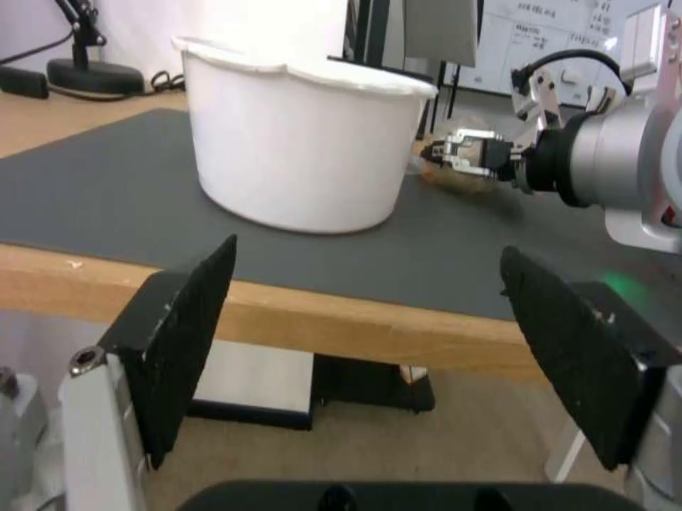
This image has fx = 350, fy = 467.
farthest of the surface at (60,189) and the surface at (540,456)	surface at (540,456)
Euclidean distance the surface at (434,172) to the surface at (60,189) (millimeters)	403
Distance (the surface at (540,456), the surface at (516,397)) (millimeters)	229
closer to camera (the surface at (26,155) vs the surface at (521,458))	surface at (26,155)
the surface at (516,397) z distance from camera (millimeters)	1437
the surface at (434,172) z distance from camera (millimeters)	467
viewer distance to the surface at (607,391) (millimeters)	83
